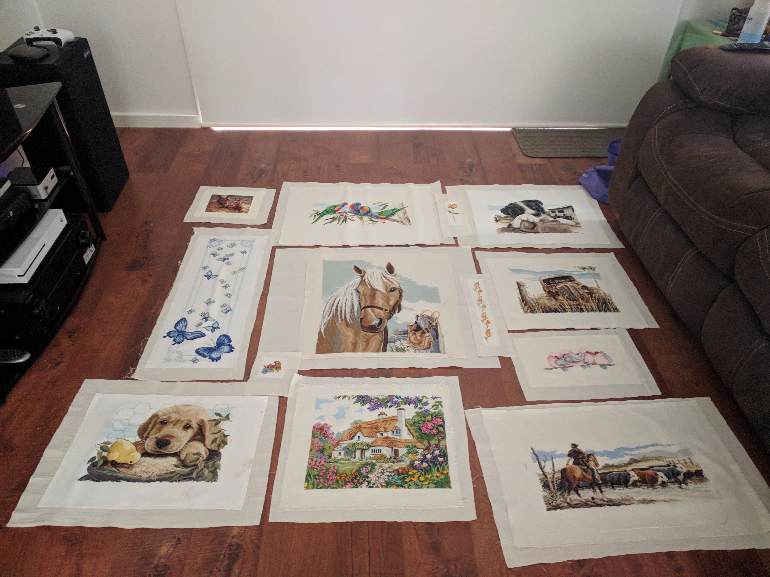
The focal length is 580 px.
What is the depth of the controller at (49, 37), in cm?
205.4
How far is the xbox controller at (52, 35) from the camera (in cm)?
205.4
